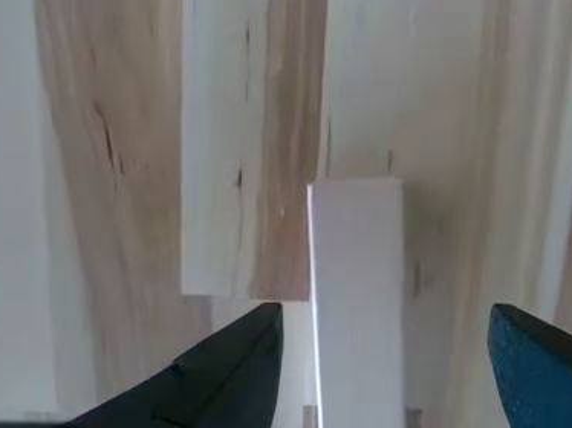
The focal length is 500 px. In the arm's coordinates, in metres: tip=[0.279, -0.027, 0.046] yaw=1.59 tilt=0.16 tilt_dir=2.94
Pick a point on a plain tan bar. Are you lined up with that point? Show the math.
Plain tan bar: pixel (358, 332)
Spot straight below the gripper: (372, 264)
Offset right in the image ≈ -0.004 m
Offset up in the image ≈ -0.025 m
Image right, in the arm's axes = (cos(yaw), sin(yaw)) = (cos(1.59), sin(1.59)) = (-0.019, 1.000)
Image up, in the arm's axes = (-sin(yaw), cos(yaw)) = (-1.000, -0.019)
Move = offset right × image right + offset up × image up = -0.004 × (-0.019, 1.000) + (-0.025) × (-1.000, -0.019) = (0.025, -0.004) m
Goal = tip + move = (0.279, -0.027) + (0.025, -0.004) = (0.304, -0.031) m
Length of the move = √(0.025² + (-0.004)²) = 0.025 m
Lined up (within 0.02 m)? 0.025 ≥ 0.02, so no
